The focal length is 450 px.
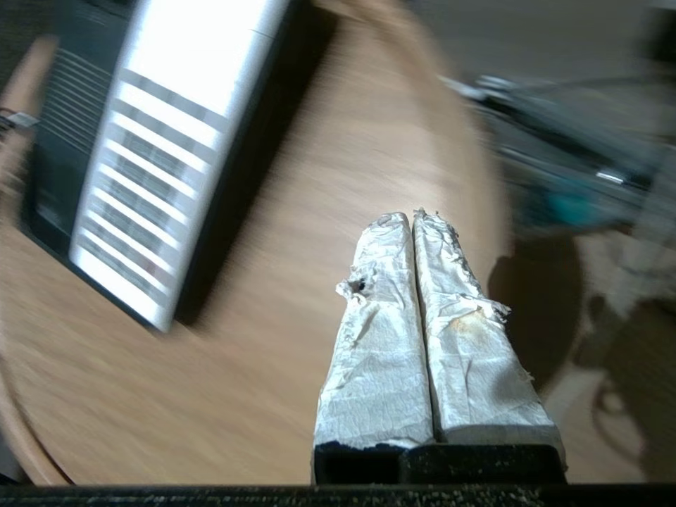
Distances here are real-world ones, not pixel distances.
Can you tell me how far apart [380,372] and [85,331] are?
31.8 cm

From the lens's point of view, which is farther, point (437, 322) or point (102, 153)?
point (102, 153)

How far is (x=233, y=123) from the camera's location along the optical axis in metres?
0.23

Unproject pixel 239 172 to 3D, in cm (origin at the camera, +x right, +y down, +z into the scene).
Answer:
(-5.2, -4.3, 24.3)

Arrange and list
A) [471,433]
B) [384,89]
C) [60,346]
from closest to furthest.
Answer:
[471,433] < [384,89] < [60,346]

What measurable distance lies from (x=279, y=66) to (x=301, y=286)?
0.12m

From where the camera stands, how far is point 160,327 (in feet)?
0.86

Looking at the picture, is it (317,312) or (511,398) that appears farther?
(317,312)

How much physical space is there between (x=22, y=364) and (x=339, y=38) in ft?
1.09

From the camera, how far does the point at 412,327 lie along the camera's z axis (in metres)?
0.09

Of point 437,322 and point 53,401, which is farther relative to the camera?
point 53,401

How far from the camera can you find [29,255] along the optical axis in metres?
0.36

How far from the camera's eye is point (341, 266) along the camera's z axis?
0.25m

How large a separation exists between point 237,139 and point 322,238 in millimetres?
68

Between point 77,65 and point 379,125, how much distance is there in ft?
0.58

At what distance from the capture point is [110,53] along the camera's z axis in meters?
0.25

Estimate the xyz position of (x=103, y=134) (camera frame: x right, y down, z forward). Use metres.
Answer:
(-0.132, -0.067, 0.263)

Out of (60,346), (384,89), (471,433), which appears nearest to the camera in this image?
(471,433)

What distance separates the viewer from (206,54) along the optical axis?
0.732 feet

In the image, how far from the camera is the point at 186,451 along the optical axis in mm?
292

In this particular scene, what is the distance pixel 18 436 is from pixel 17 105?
0.25 metres

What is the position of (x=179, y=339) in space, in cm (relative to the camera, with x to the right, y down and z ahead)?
(-10.2, 5.6, 29.9)

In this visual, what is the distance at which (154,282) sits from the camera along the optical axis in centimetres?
26.1
